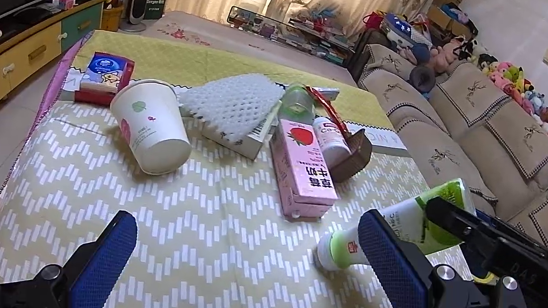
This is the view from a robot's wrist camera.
<question>The pink box at [304, 180] doesn't move. Which direction in the frame, up or down, does the large white cup at [146, 110] have to travel to reach it?</question>
<answer>Down.</answer>
<question>Moving the pink box at [304, 180] horizontally to reach the large white cup at [146, 110]: right or left?</question>
<answer>Left.</answer>
<question>Is the pink box at [304, 180] too broad to fit between fingers with a 0.9 inches opening? Write 1 for yes and 0 for no.</question>
<answer>1</answer>
